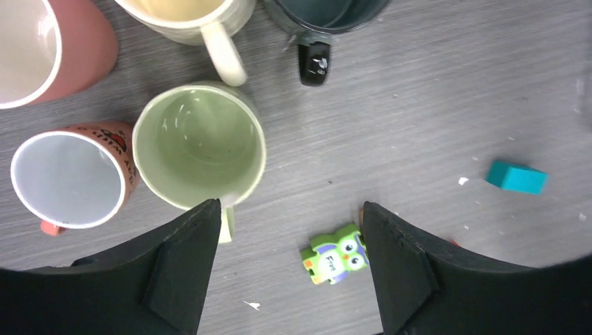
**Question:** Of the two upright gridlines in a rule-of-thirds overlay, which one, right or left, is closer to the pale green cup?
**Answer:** left

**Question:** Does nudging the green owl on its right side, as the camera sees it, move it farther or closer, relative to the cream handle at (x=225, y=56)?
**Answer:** closer

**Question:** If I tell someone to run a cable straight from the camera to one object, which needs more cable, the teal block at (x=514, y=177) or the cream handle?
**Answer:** the teal block

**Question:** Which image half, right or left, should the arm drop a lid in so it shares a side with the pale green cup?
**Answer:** left

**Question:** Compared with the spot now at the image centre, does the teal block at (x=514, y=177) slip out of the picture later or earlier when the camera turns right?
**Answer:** later

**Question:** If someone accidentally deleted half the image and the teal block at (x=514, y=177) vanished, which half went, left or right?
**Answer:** right

